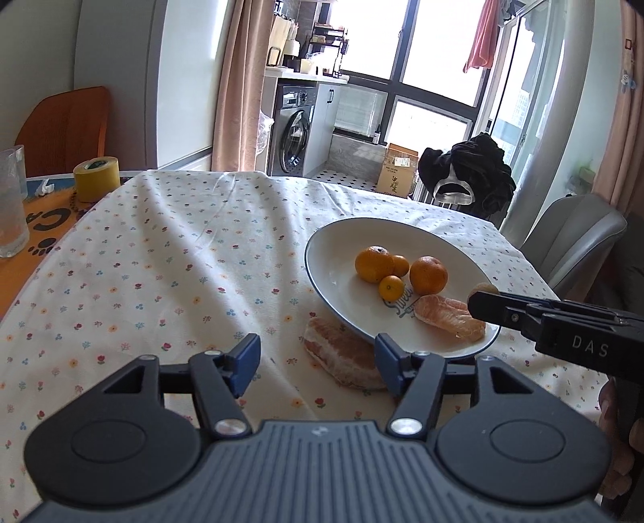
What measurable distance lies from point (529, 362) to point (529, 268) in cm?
24.7

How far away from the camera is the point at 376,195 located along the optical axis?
20.81 inches

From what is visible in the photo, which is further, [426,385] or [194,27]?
[194,27]

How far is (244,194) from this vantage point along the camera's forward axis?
441 millimetres

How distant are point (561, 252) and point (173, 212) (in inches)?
50.21

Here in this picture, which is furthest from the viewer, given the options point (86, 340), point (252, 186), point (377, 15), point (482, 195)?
point (377, 15)

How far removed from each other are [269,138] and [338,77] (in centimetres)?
137.9

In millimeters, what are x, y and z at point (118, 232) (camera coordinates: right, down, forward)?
(-241, -43, 302)

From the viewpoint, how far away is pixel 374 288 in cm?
30.2

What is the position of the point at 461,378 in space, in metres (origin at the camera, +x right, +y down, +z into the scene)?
(0.047, 0.036, 0.086)

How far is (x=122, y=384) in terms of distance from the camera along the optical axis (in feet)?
0.24

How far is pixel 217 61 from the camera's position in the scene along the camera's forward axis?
88.3cm

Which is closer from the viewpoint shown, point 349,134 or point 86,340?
point 86,340

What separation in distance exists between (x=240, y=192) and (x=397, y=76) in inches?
101.79

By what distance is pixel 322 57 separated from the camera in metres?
2.26

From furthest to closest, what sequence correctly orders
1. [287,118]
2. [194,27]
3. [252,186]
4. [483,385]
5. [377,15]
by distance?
[377,15] → [287,118] → [194,27] → [252,186] → [483,385]

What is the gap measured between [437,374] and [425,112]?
115.59 inches

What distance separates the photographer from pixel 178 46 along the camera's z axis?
0.67 meters

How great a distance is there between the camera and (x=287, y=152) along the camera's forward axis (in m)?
1.82

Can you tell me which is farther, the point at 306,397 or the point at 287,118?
the point at 287,118

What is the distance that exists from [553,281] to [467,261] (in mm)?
800

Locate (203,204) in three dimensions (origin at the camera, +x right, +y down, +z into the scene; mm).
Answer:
(-162, -89, 392)

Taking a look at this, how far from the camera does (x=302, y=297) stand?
277 mm
